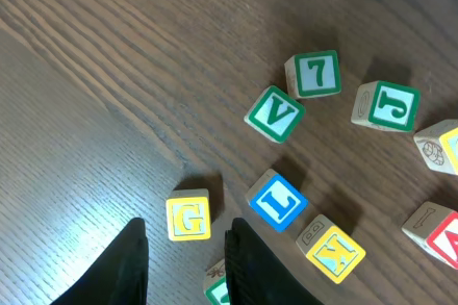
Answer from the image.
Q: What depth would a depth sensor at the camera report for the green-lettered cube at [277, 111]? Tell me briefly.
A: Close to 23.6 cm.
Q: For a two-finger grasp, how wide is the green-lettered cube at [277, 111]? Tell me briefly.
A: Looks like 3.2 cm.
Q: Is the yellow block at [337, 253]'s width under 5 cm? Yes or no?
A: Yes.
